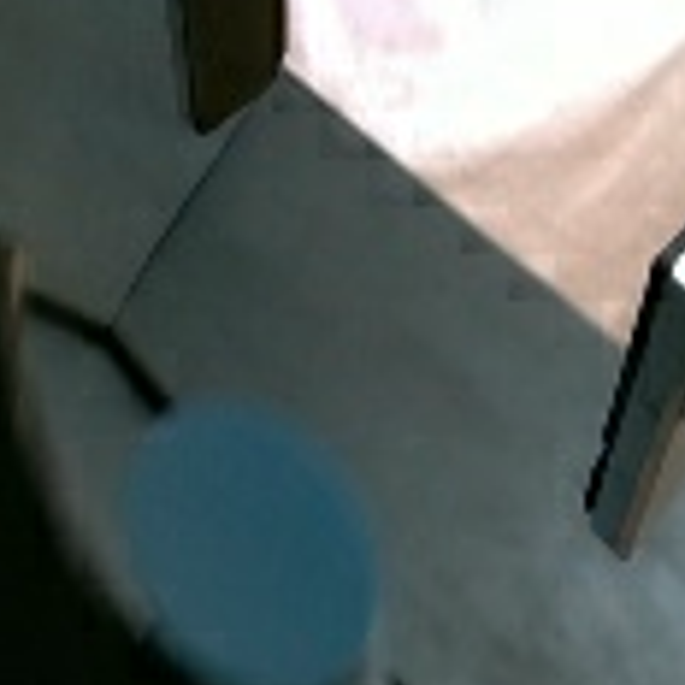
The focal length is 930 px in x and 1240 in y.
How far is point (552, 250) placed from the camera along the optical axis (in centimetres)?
58.2

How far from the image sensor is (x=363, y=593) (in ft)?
0.390

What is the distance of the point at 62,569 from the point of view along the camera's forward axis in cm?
13.8

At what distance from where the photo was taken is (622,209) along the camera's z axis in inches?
22.48

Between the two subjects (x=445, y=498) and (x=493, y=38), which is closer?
(x=445, y=498)

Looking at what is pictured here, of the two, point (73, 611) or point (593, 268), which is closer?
point (73, 611)

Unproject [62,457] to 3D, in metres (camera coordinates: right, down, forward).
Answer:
(-0.100, 0.031, 0.329)

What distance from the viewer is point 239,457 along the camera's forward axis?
0.433 ft

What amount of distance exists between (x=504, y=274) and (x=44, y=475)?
1.253 ft

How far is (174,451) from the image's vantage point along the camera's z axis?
0.134 metres

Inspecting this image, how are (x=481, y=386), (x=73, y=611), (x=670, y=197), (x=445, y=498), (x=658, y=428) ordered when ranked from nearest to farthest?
(x=658, y=428)
(x=73, y=611)
(x=445, y=498)
(x=481, y=386)
(x=670, y=197)

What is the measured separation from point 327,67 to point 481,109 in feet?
0.432

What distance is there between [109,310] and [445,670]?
0.722ft

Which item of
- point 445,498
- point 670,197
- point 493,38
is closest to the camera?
point 445,498

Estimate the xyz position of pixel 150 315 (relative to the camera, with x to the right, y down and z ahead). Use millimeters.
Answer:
(-96, -9, 468)

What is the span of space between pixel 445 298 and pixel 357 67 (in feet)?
0.829

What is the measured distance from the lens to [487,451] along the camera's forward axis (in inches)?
16.58

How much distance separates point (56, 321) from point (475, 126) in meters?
0.310

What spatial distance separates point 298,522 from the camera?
125mm

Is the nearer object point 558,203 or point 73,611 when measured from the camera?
point 73,611

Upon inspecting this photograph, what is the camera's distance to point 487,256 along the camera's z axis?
0.506 m

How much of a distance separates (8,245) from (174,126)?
374 mm

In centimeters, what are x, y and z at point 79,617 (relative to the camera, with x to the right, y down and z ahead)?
(-3.9, 3.0, 13.4)
